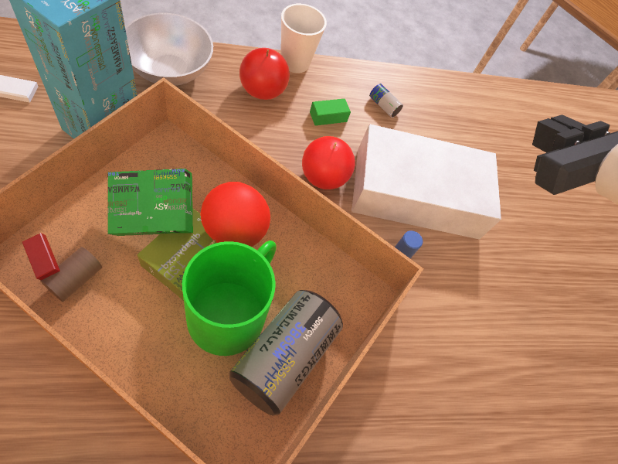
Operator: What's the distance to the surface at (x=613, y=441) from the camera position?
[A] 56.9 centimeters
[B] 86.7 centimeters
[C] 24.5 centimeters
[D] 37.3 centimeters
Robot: A
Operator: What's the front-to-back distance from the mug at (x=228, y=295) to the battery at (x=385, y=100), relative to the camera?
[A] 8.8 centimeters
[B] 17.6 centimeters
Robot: B
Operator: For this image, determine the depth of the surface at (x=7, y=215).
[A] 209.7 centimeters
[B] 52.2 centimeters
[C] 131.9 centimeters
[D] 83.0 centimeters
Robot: B
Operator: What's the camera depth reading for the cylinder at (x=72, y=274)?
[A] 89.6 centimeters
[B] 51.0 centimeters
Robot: B
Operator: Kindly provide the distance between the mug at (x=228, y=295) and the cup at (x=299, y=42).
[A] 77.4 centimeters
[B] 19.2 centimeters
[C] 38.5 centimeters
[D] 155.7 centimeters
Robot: C
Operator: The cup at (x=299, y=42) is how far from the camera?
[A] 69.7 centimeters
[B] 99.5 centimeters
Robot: A
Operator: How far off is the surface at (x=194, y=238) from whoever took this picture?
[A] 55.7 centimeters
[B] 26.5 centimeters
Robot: A
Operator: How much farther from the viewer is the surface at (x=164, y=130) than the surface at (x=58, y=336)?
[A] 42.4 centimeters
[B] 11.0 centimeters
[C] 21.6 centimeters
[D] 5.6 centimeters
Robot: C
